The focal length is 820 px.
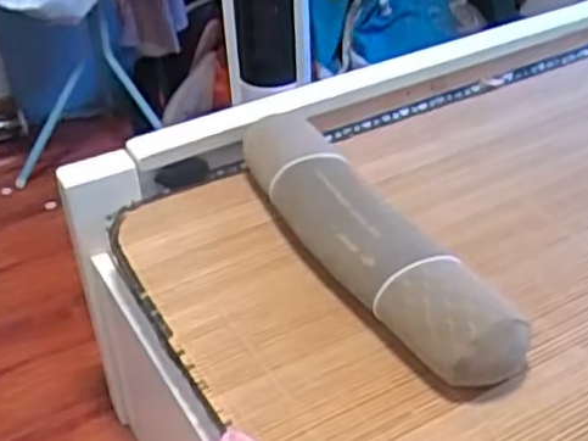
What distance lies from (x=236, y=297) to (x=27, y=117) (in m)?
1.328

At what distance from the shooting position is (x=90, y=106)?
2.041m

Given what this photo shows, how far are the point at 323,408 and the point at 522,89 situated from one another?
29.90 inches

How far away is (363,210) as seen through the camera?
951 millimetres

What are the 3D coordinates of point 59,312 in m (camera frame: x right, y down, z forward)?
(-0.458, 0.179, 1.600)

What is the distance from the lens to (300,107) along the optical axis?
1.198 metres

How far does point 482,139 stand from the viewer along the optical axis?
1.255 m

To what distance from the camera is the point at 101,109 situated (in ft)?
6.781

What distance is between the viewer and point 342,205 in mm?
975

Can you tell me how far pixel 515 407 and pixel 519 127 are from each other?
1.912ft

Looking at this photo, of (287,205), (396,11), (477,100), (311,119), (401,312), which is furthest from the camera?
(396,11)

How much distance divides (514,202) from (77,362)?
0.816 metres

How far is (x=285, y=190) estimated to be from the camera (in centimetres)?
105.0

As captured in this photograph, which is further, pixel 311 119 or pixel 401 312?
pixel 311 119

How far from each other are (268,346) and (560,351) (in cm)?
31.8

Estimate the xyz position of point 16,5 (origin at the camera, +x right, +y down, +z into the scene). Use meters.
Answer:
(-0.571, -0.442, 1.690)

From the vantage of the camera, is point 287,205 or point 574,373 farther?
point 287,205

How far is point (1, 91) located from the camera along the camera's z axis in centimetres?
206.3

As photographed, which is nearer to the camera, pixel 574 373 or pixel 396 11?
pixel 574 373

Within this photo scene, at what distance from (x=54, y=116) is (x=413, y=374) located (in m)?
1.331

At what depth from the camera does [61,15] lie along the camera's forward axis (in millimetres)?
1704

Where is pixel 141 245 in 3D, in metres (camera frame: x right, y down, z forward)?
(-0.189, 0.031, 1.018)

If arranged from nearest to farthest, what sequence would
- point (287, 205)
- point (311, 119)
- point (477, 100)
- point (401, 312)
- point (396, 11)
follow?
point (401, 312) → point (287, 205) → point (311, 119) → point (477, 100) → point (396, 11)
